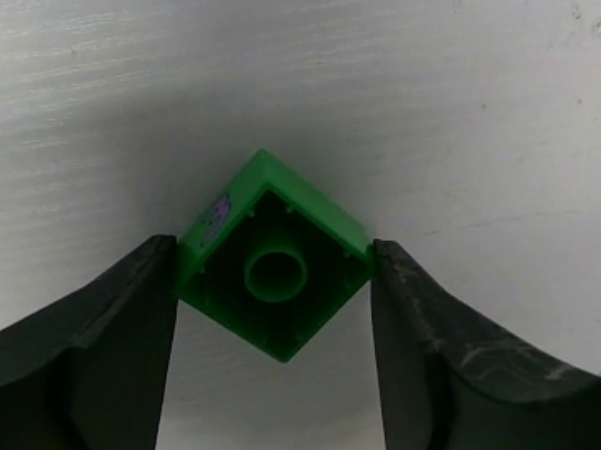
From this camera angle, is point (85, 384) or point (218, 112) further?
point (218, 112)

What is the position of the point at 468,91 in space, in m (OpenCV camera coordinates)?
(0.038, -0.031, 0.147)

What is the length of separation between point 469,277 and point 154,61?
0.314 ft

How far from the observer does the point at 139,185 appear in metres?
0.145

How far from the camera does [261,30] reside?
0.438ft

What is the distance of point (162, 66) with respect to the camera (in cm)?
13.4

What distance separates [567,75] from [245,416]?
0.120 metres

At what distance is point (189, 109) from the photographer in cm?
13.9

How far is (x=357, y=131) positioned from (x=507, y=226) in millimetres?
48

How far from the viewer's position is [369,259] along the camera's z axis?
5.45 inches

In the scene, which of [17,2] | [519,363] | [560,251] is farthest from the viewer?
[560,251]

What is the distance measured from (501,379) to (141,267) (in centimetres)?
7.2

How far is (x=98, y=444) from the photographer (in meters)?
0.090

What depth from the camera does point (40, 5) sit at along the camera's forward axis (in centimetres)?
12.5

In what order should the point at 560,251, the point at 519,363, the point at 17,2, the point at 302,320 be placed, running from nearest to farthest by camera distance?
the point at 519,363 < the point at 17,2 < the point at 302,320 < the point at 560,251

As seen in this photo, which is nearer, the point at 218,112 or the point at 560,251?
the point at 218,112

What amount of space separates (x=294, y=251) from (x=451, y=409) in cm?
7.0

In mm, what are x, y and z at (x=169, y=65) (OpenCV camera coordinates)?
(-28, -34, 134)

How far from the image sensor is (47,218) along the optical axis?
0.145 m

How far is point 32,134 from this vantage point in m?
0.136

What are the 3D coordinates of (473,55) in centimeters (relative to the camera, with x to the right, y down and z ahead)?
(3.9, -3.8, 14.3)

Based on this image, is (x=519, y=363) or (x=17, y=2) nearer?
(x=519, y=363)

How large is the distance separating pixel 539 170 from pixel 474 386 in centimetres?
10.5
